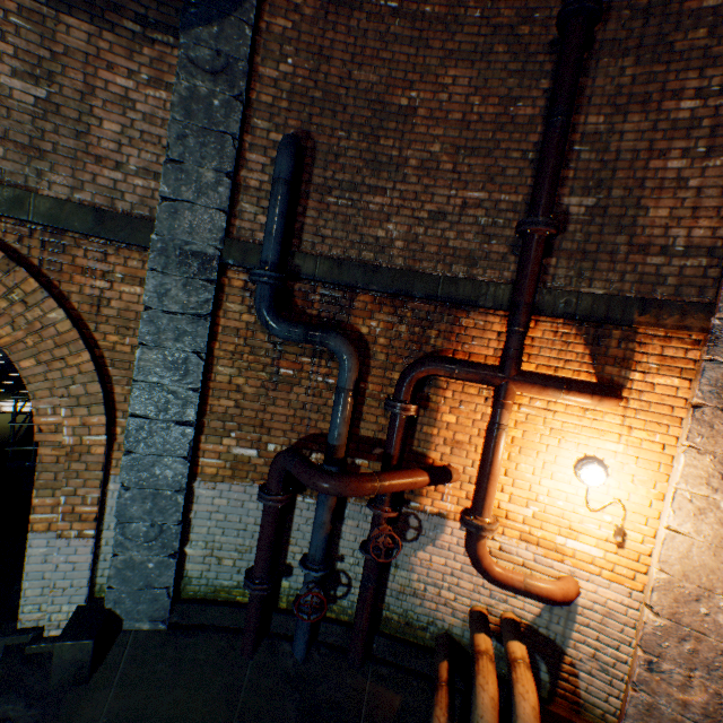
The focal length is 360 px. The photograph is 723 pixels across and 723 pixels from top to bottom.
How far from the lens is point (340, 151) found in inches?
161

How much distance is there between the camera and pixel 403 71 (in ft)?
13.2

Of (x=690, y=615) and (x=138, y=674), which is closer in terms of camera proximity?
(x=690, y=615)

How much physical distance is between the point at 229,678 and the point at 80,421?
3.16 meters

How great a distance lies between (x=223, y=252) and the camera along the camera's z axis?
3947mm

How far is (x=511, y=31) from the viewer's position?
3877mm

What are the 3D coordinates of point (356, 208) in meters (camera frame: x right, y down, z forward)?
(-0.06, -1.75, 4.13)

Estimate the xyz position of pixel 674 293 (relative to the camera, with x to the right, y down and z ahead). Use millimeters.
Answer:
(2969, -647, 3424)

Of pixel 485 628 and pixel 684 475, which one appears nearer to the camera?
pixel 684 475

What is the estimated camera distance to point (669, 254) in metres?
3.45

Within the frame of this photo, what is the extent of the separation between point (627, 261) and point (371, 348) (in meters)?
2.73

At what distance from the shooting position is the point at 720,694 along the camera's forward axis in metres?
3.04

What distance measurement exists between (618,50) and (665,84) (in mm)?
590

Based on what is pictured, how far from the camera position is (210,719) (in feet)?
11.7

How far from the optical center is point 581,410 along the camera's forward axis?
3.72m

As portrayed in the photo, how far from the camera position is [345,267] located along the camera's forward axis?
13.3 feet

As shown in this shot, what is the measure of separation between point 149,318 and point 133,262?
640 mm

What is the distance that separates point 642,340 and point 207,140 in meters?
4.81

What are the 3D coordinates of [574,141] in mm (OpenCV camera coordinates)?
(2204, -2275, 3742)

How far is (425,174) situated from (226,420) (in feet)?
11.9

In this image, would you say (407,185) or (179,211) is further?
(407,185)
